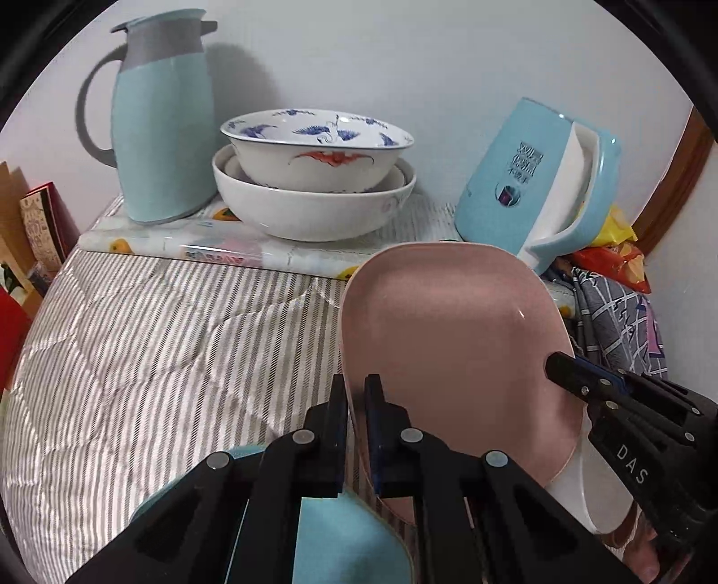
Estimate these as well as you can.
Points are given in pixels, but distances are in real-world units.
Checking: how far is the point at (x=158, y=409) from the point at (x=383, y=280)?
0.178 m.

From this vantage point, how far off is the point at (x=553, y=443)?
0.124 m.

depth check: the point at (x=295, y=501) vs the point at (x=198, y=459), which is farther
The point at (x=198, y=459).

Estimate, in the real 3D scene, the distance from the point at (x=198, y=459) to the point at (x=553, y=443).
0.226 m.

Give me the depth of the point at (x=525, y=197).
0.222 m.

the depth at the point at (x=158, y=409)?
0.151 m.

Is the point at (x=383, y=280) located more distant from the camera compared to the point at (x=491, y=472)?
Yes.

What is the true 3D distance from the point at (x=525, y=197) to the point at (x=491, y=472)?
0.264 m.

